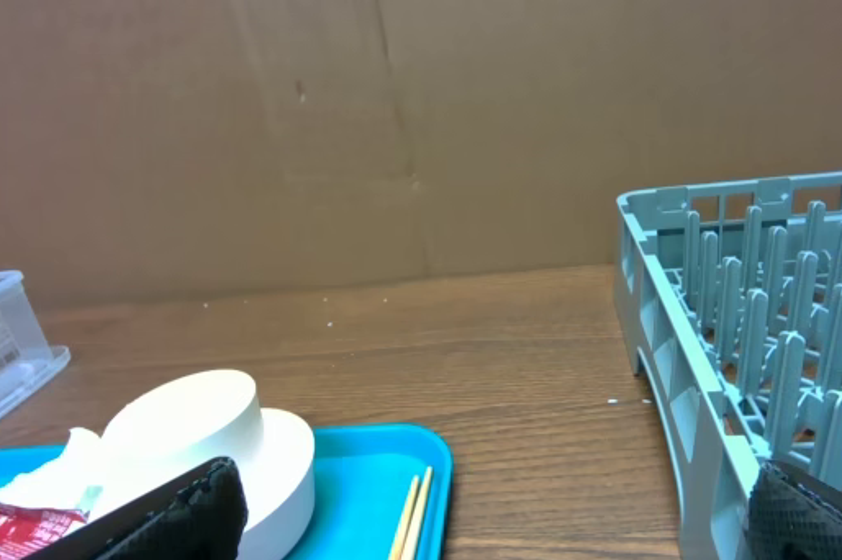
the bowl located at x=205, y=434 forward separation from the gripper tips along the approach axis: 14.6 cm.
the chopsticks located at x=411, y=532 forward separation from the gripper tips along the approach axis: 15.1 cm.
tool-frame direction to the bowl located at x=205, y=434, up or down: Down.
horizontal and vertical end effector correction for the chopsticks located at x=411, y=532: 4.9 cm to the left / 18.5 cm down.
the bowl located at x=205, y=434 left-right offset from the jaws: 15.1 cm to the left.
